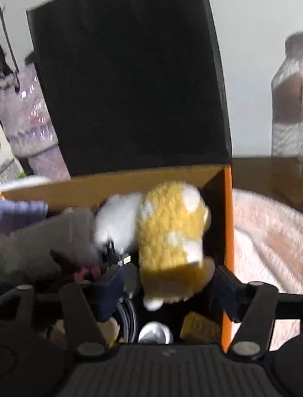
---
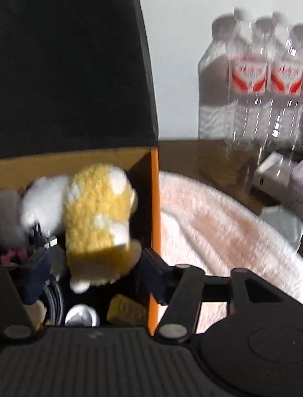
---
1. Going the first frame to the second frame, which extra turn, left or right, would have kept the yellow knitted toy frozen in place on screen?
Left.
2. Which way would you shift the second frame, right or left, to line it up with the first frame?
Right.
